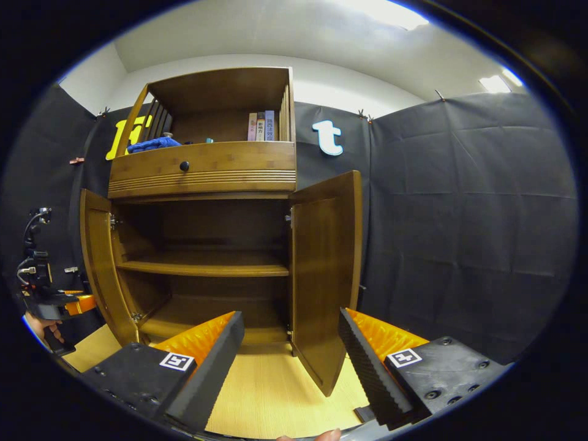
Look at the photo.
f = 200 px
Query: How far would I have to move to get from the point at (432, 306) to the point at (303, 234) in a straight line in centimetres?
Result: 90.9
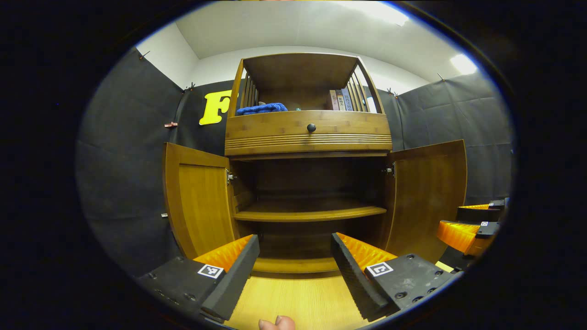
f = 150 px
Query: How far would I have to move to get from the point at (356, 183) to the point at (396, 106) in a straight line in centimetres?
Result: 105.9
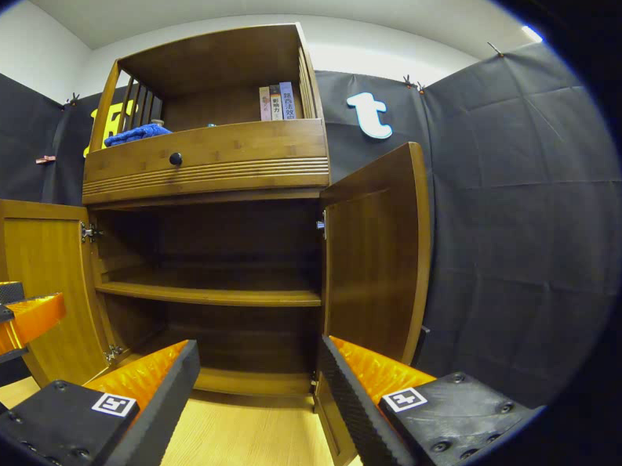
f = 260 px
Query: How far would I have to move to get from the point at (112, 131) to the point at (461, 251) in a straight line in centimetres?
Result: 164.8
